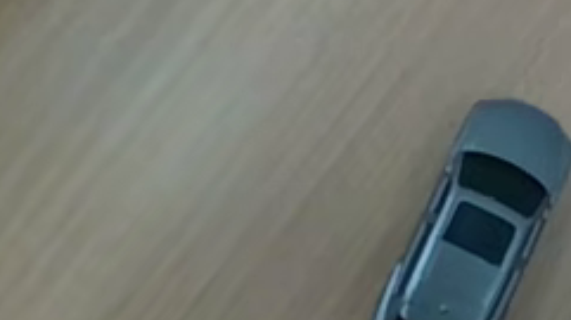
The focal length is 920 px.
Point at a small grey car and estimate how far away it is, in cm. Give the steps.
Position in the image: (475, 242)
Edges: (423, 217), (524, 265)
Size in pixels = sqrt((524 - 423)**2 + (265 - 217)**2) = 112 px
Real size ~ 2.4 cm
Distance from the camera = focal length * real size / size in pixels = 920 * 2.4 / 112 = 19.7 cm
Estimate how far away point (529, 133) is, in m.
0.208
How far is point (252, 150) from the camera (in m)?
0.222
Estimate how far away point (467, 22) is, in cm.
23.4
